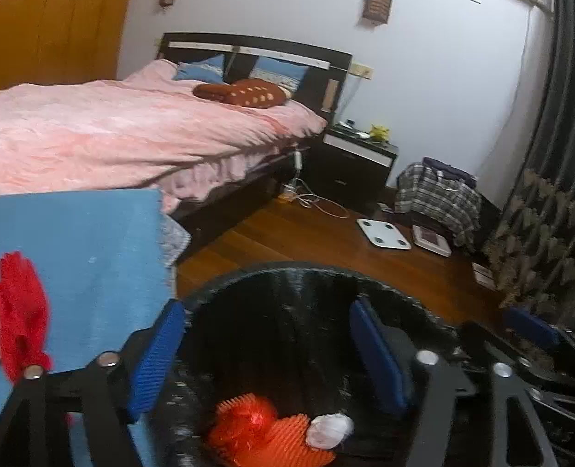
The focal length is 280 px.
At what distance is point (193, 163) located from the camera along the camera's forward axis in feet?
2.895

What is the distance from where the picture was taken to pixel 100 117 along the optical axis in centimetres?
70.9

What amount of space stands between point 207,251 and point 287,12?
1.967 meters

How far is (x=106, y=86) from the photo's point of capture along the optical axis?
4.635ft

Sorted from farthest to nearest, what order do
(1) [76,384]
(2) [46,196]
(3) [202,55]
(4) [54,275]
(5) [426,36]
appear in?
(3) [202,55] > (5) [426,36] > (2) [46,196] > (4) [54,275] > (1) [76,384]

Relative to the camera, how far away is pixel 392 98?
177.1 cm

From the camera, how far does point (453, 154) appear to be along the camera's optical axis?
173.8 centimetres

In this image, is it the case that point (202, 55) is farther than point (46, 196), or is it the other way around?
point (202, 55)

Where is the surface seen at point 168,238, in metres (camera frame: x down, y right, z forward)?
(0.011, -0.232, 0.521)

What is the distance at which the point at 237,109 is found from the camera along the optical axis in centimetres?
129.4

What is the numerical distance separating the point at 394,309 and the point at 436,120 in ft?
6.148

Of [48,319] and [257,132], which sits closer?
[48,319]

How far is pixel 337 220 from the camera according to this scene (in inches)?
65.92

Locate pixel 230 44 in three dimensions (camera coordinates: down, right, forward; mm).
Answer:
(-1617, -459, 1988)

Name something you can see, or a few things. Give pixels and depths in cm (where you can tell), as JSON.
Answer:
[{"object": "red glove", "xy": [18, 304]}, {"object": "blue table", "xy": [91, 235], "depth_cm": 31.7}, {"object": "trash bin", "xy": [312, 281], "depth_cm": 35.7}]

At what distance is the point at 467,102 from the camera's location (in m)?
1.554

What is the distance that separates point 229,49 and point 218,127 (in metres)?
1.579

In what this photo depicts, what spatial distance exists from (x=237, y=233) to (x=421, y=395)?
1261 millimetres
